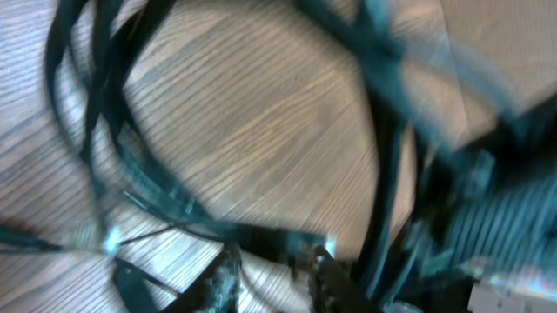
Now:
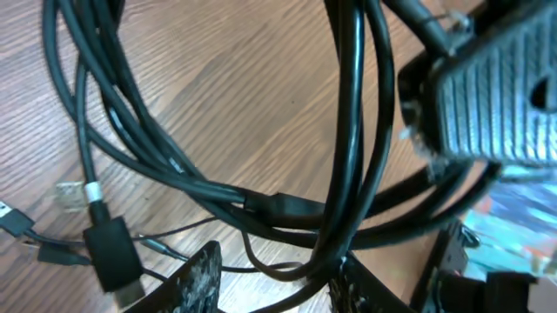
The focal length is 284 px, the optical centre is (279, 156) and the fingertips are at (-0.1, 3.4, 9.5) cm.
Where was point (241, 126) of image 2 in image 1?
[244, 90]
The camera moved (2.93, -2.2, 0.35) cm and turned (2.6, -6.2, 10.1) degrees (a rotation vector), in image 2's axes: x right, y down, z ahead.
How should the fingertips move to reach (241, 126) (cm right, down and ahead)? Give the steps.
Match in image 1: (244, 90)
Lens distortion: small
With the camera's turn undone = (244, 90) rotated by (-2.6, 6.2, -10.1) degrees = (265, 108)
Disparity in x = 265 − 241 = 24 px
Pixels from centre = 265 − 279 = -14 px
Depth = (focal length × move right − pixels from centre × move ahead) ÷ disparity = (284 × 2.93 − (-14) × 0.35) ÷ 24 = (832.12 − (-4.9)) ÷ 24 = 837.02 ÷ 24 = 34.9 cm
Right of the camera = (x − centre x) × depth ÷ focal length = (241 − 279) × 34.9 ÷ 284 = -4.7 cm
Down from the camera = (y − centre y) × depth ÷ focal length = (126 − 156) × 34.9 ÷ 284 = -3.7 cm
Offset = (right, down, depth) − fingertips = (-4.7, -3.7, 34.9) − (-0.1, 3.4, 9.5) = (-4.6, -7.1, 25.4) cm
Between the fingers? no
